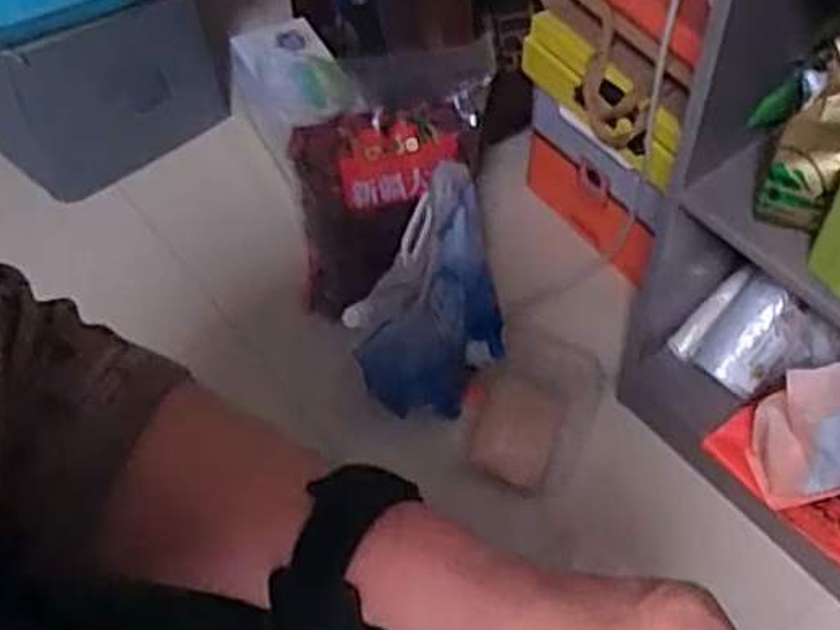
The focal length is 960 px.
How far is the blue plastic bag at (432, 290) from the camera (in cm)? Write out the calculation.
Endpoints: (456, 163), (398, 416)
Real size ≈ 32.0 cm
Apparent size = √((456 − 398)² + (416 − 163)²) = 260 px
Distance = focal length × real size ÷ apparent size = 960 × 32.0 ÷ 260 = 118.2 cm
